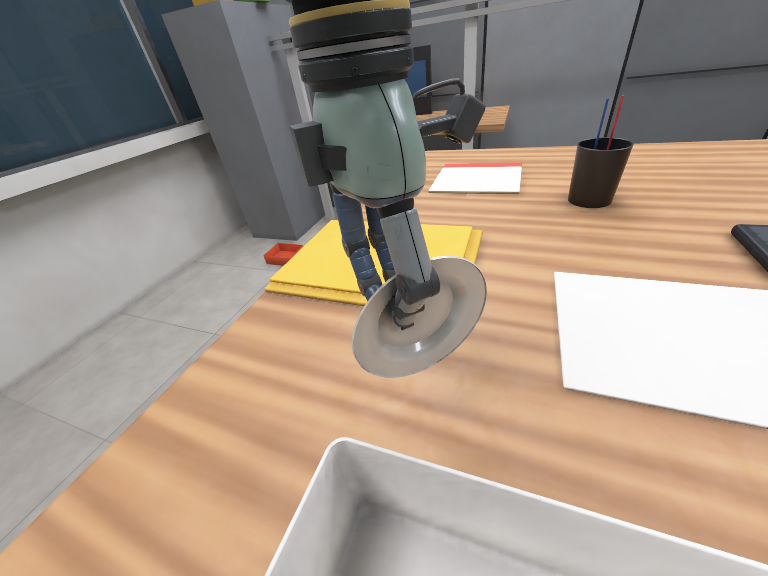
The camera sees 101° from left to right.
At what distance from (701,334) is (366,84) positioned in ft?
1.518

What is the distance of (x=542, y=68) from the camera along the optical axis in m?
2.181

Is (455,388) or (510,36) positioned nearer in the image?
(455,388)

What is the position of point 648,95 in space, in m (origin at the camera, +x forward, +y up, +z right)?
(2.081, 1.256, 1.725)

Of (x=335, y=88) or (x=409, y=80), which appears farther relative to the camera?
(x=409, y=80)

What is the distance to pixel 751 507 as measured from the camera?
244 mm

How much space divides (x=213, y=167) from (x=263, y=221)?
0.579 meters

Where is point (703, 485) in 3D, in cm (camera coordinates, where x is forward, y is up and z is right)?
(25.9, -16.0, 25.9)

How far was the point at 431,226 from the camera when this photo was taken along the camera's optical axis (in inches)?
25.57

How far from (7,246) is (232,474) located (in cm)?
205.4

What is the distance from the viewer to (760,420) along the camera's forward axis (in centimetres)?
28.9

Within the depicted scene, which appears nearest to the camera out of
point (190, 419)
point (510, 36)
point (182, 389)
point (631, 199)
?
point (190, 419)

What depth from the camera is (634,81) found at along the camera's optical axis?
6.772 ft

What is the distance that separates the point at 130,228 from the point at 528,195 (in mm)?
2288

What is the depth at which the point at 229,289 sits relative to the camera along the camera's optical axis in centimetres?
203.2

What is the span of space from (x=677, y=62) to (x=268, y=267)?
2878mm

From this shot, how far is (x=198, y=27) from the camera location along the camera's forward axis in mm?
1753

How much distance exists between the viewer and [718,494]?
253 mm

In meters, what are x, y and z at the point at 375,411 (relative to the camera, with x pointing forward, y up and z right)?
(0.348, -0.135, -0.009)

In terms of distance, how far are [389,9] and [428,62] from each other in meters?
2.561

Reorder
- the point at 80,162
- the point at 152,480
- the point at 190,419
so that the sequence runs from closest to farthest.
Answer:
the point at 152,480, the point at 190,419, the point at 80,162

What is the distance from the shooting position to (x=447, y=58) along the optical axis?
2.329m

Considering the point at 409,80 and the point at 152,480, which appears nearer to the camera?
the point at 152,480
